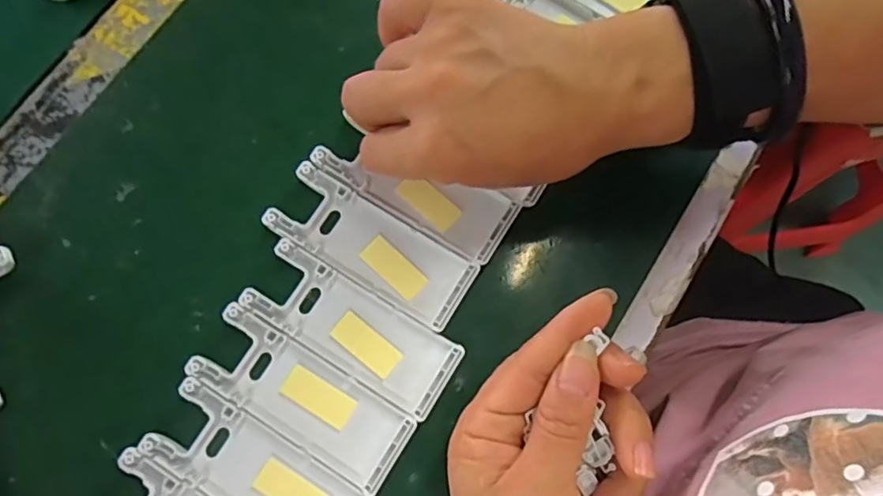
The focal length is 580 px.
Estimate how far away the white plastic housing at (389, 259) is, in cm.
28.8
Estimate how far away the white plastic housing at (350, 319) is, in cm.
27.8
